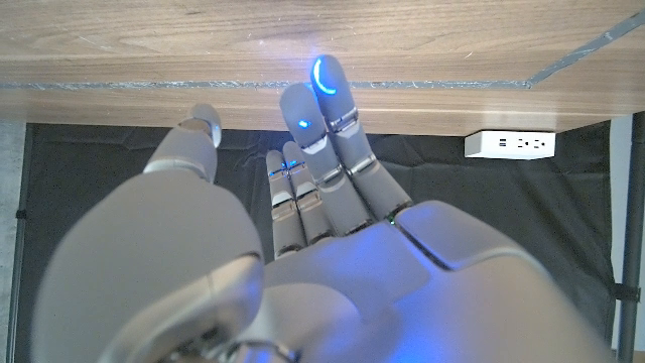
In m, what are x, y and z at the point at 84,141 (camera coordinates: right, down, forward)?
(-0.697, -0.124, 0.674)

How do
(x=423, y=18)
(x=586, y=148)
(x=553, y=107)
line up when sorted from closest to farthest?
(x=423, y=18)
(x=553, y=107)
(x=586, y=148)

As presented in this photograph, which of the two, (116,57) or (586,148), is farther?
(586,148)

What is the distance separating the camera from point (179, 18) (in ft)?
0.66

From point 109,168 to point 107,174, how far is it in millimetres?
17

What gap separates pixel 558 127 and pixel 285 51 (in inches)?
20.73

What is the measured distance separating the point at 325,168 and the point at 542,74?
11.94 inches

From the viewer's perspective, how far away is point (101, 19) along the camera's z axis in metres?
0.21

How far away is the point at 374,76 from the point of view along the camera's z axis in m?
0.28

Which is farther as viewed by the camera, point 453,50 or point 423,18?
point 453,50

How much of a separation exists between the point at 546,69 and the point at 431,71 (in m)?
0.12

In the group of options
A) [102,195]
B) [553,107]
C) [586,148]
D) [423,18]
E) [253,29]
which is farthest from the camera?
[102,195]

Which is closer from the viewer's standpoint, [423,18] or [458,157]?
[423,18]

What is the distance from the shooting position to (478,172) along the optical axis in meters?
0.52

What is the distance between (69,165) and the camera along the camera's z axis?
2.227ft

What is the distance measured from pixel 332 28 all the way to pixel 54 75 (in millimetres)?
429

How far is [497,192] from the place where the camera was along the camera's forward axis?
1.676ft

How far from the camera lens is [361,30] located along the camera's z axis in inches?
7.98

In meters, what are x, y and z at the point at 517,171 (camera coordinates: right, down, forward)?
(0.449, -0.031, 0.506)

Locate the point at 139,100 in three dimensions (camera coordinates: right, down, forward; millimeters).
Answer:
(-330, -148, 418)

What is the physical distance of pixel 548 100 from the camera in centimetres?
31.9

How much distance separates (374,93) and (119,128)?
2.411 ft

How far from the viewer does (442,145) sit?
0.54 m
